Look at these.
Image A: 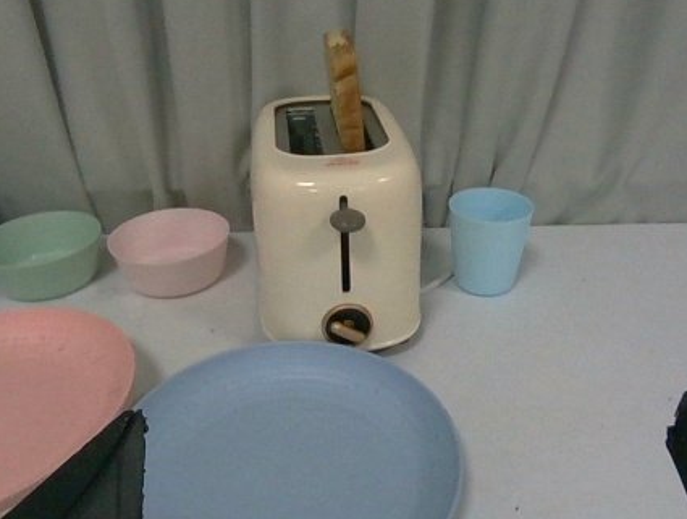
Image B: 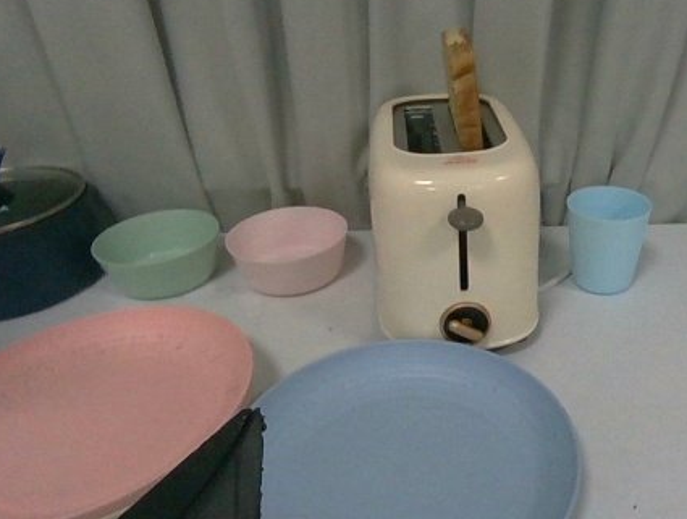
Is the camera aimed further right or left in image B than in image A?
left

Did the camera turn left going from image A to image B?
yes

